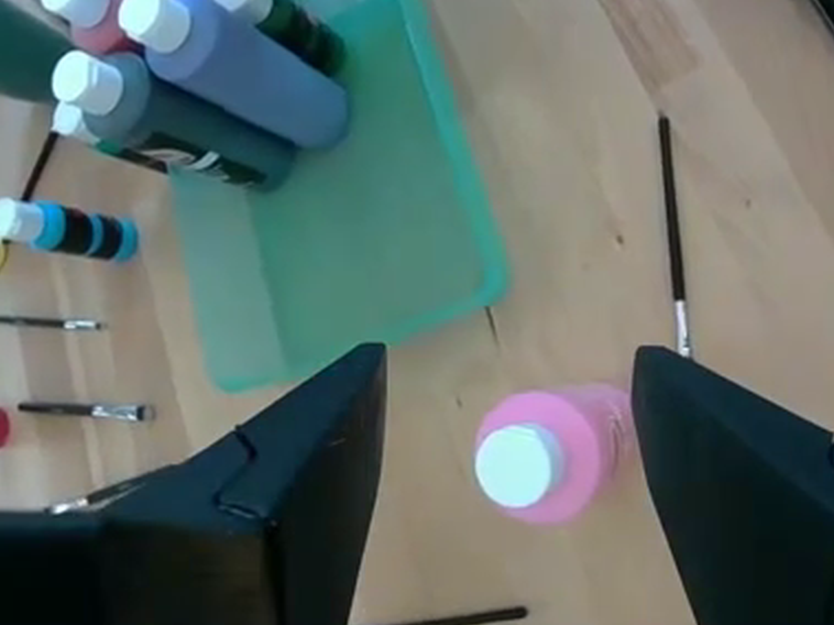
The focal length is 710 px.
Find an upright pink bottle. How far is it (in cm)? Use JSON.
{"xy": [535, 458], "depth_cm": 24.1}
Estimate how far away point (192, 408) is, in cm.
50.1
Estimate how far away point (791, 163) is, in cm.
37.5
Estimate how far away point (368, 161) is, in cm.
47.5
